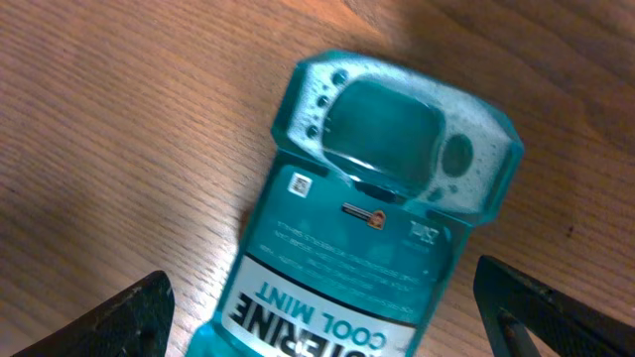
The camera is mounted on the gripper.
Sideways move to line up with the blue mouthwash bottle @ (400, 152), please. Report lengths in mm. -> 25 millimetres right.
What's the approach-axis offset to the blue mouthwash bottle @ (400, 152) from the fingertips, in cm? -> Approx. 1.6 centimetres.
